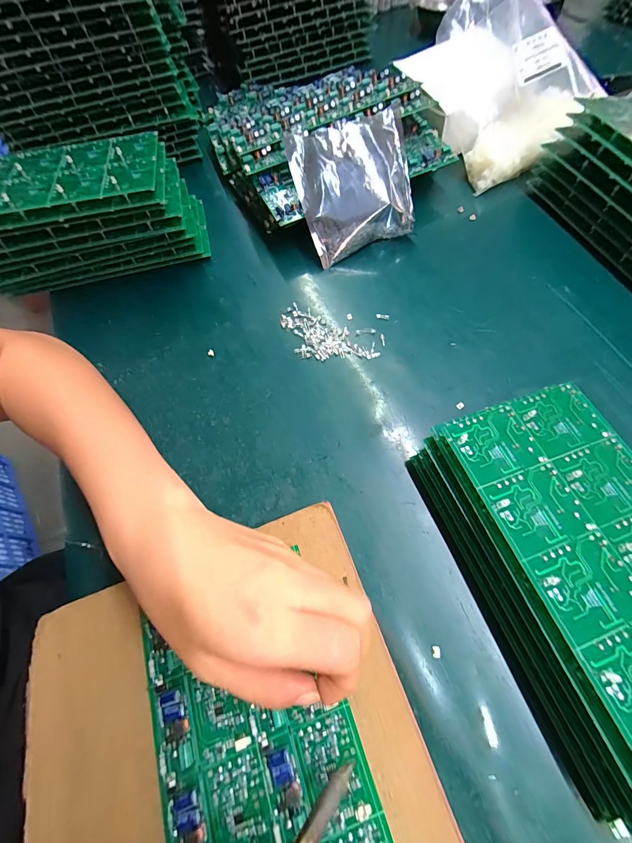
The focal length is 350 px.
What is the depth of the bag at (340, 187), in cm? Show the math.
Edge pixels: (292, 131), (328, 269)
Actual size ≈ 15.1 cm
Size in pixels = sqrt((328 - 292)^2 + (269 - 131)^2) = 143 px
Distance from the camera = focal length * actual size / size in pixels = 350 * 15.1 / 143 = 37.0 cm
